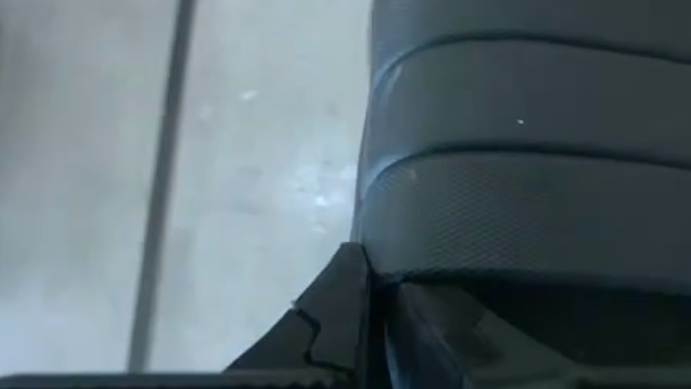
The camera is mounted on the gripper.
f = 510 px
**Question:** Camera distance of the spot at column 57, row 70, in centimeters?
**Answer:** 185.4cm

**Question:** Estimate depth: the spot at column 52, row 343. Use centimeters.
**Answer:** 174.5cm

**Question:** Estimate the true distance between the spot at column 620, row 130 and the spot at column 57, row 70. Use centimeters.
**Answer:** 213.8cm

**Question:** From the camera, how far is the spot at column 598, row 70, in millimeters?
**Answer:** 99mm

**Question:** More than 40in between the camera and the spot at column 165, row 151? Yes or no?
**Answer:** yes

